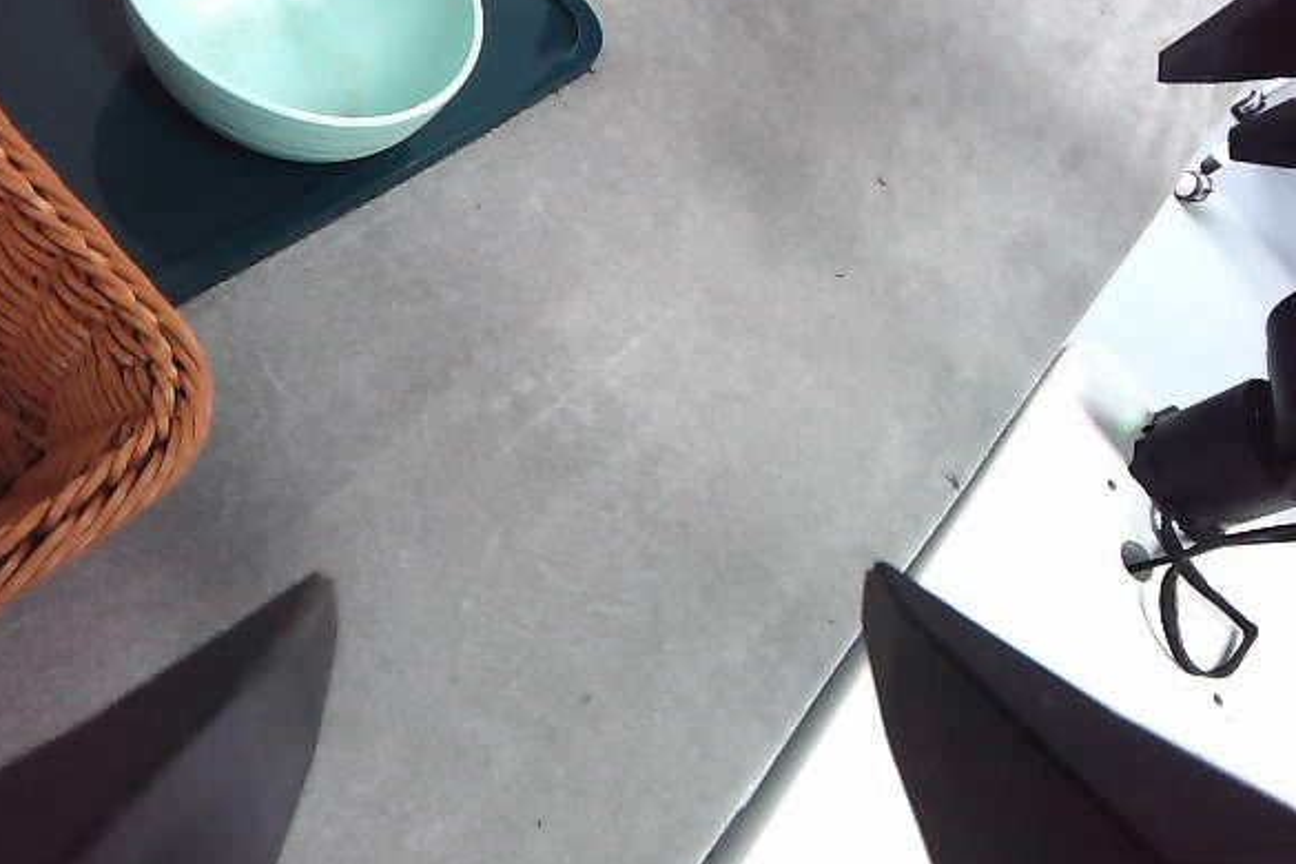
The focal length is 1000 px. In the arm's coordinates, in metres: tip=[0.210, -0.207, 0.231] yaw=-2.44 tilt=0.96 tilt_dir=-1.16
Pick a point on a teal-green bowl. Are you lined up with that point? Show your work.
Teal-green bowl: pixel (304, 5)
Where the gripper would land if lowered vertically: (330, 813)
Gap right in the image: about -0.054 m
Gap up in the image: about 0.286 m
Image right, in the arm's axes = (cos(yaw), sin(yaw)) = (cos(-2.44), sin(-2.44)) = (-0.764, -0.645)
Image up, in the arm's axes = (-sin(yaw), cos(yaw)) = (0.645, -0.764)
Move = gap right * image right + gap up * image up = -0.054 * (-0.764, -0.645) + 0.286 * (0.645, -0.764) = (0.226, -0.184) m
Goal = tip + move = (0.210, -0.207) + (0.226, -0.184) = (0.436, -0.391) m
Distance to move = sqrt(0.226^2 + (-0.184)^2) = 0.291 m
Lined up (within 0.02 m)? 0.291 >= 0.02, so no
